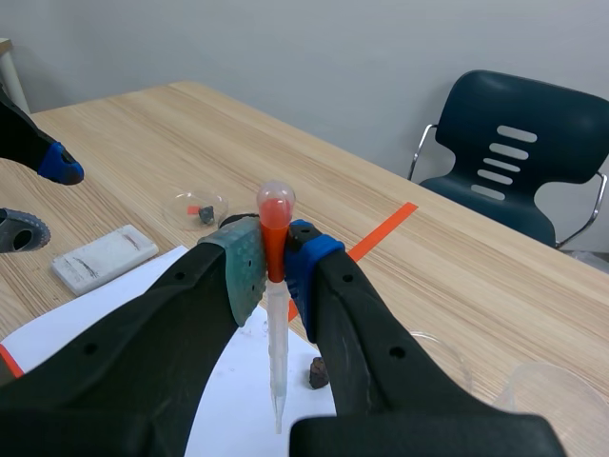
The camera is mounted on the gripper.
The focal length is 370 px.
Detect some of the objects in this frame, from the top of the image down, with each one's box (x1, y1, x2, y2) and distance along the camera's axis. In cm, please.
- dark green chair: [408, 70, 609, 248], 108.4 cm
- clear petri dish: [164, 190, 228, 231], 54.1 cm
- small dark gray stone: [199, 206, 214, 225], 51.1 cm
- white eraser block: [51, 225, 158, 296], 42.6 cm
- white paper sheet: [2, 247, 335, 457], 32.7 cm
- clear petri dish: [410, 331, 473, 393], 39.8 cm
- small dark gray stone: [309, 357, 329, 389], 35.0 cm
- clear petri dish: [493, 363, 609, 457], 30.4 cm

